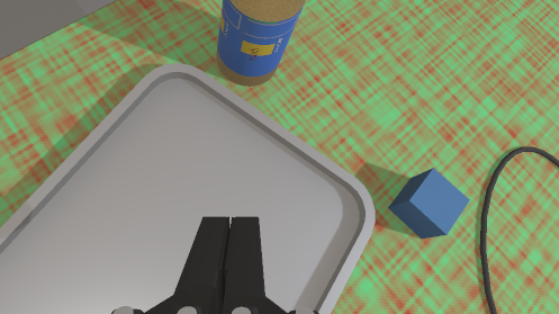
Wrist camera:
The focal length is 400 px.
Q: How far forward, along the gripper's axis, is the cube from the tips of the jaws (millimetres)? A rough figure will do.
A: 86 millimeters
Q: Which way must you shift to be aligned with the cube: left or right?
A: Right
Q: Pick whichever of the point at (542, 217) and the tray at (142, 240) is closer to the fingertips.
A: The tray
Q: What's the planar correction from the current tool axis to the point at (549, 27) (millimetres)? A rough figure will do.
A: 260 millimeters to the right and 69 millimeters up
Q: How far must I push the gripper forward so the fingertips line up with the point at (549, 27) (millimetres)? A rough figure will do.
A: 224 millimeters
